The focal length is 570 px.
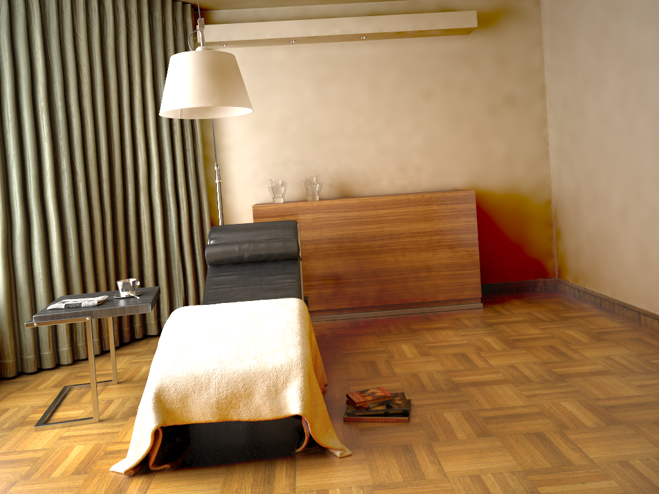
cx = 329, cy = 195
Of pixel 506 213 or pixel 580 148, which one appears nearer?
pixel 580 148

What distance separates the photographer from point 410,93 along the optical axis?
4675 mm

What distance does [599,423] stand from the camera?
2.27 m

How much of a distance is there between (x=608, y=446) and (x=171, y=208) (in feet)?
10.3

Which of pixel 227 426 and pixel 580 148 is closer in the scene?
pixel 227 426

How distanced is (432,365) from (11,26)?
124 inches

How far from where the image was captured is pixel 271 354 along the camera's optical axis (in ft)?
7.19

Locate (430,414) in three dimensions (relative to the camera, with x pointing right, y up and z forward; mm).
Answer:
(436, -947, 2460)

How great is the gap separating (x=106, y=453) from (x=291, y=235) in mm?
1663

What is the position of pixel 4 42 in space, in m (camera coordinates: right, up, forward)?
(-1.91, 0.91, 3.35)

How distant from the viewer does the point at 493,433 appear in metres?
2.24

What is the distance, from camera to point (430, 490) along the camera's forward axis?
1869 mm

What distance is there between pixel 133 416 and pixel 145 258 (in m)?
1.57

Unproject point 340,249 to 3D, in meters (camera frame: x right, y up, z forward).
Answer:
(0.08, -0.40, 4.23)

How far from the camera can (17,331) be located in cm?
343

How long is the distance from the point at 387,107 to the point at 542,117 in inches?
51.3

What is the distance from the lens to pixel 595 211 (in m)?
4.08

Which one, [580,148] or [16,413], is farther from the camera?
[580,148]

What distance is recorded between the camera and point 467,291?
4289 millimetres

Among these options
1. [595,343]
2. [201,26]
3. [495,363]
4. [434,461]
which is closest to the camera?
[434,461]

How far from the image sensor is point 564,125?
14.6 feet

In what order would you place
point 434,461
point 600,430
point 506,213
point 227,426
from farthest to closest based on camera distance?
point 506,213 > point 227,426 > point 600,430 > point 434,461

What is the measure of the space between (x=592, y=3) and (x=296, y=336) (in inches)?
125
